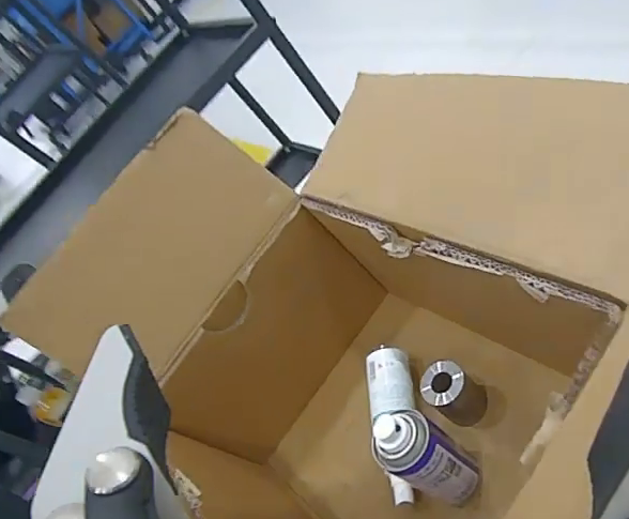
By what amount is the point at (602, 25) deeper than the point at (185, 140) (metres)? 0.998 metres
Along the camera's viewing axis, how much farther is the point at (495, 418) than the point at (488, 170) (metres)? 0.082 metres
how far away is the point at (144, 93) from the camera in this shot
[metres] 0.989 metres
